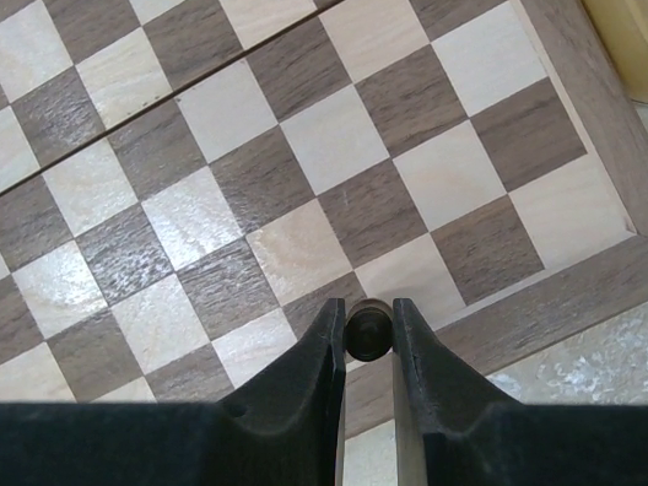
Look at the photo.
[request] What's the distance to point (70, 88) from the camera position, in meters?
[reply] Estimated at 0.214 m.
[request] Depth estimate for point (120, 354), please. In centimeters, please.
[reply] 21.3 cm from the camera.
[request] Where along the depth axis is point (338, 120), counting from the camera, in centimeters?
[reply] Estimated at 19.4 cm.
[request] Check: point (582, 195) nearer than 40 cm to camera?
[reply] yes
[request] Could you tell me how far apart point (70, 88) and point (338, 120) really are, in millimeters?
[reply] Close to 105 mm.
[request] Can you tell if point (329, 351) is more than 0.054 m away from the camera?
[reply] yes
